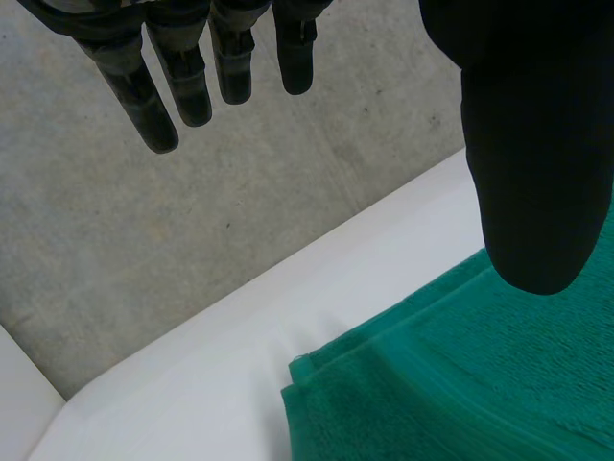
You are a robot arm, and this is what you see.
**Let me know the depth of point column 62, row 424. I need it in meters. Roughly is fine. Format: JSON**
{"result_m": 0.49}

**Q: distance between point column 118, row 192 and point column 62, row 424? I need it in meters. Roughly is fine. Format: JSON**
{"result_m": 0.33}

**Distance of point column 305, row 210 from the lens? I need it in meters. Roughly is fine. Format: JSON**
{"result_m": 0.65}

